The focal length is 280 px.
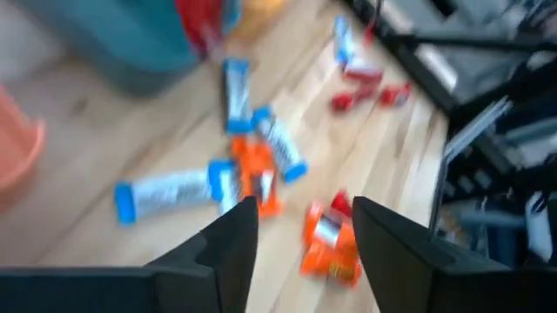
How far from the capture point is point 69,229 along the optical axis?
217 mm

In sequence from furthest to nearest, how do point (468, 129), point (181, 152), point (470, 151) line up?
1. point (470, 151)
2. point (468, 129)
3. point (181, 152)

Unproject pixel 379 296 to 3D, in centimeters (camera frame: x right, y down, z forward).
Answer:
(3.0, 4.1, 8.4)

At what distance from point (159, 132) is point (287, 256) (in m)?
0.186

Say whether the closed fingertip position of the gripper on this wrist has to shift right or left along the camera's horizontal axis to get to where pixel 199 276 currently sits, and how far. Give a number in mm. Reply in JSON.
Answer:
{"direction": "left", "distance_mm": 25}

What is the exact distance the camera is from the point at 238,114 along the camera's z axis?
12.62 inches

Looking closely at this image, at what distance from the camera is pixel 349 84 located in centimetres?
46.9

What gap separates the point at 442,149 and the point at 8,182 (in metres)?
0.623

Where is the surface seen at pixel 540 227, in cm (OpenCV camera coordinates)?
(89.8, 23.6, 96.3)

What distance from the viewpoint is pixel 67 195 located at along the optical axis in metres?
0.224

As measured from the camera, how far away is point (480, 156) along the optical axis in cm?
62.0

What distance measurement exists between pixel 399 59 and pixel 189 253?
615mm

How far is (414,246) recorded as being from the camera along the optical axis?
0.220ft

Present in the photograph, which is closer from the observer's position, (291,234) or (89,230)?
(89,230)

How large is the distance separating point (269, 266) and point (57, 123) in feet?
0.766

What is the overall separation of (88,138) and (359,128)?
35.5 centimetres

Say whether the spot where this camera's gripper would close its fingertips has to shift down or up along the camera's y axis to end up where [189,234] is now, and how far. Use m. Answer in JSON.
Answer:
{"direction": "down", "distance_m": 0.051}

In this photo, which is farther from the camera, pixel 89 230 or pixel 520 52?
pixel 520 52

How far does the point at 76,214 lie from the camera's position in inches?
8.77

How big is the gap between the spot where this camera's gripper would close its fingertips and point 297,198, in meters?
0.231

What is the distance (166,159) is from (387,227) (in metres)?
0.242

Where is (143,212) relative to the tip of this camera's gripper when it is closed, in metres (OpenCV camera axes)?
(-0.127, 0.026, 0.129)

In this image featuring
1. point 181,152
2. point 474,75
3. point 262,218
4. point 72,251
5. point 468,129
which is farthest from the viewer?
point 474,75

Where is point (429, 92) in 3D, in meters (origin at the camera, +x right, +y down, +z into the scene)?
(0.313, -0.140, 0.590)

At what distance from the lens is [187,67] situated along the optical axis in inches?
9.92

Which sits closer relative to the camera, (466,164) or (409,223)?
(409,223)

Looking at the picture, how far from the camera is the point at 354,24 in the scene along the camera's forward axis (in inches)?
21.42
